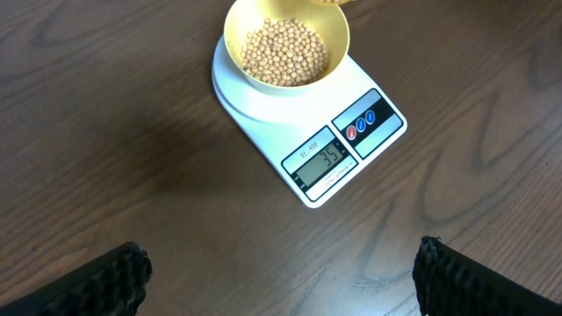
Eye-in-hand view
the pale-yellow bowl at (322, 17) camera distance: 29.8 cm
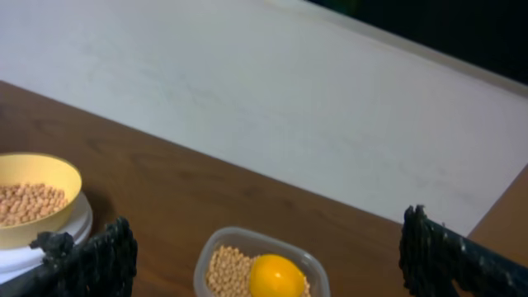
the white scale at (21, 259) camera distance: 27.0 cm
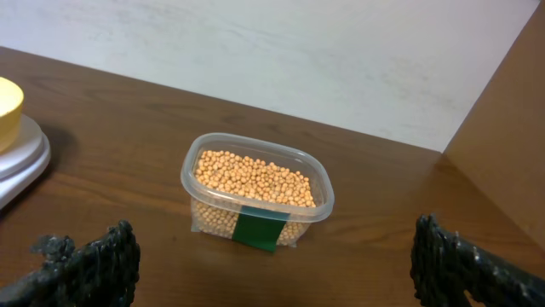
the yellow scoop at (12, 96) camera distance: 27.3 cm
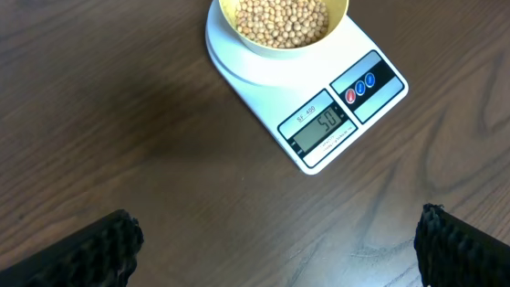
the white scale at (318, 95) camera distance: 31.0 cm
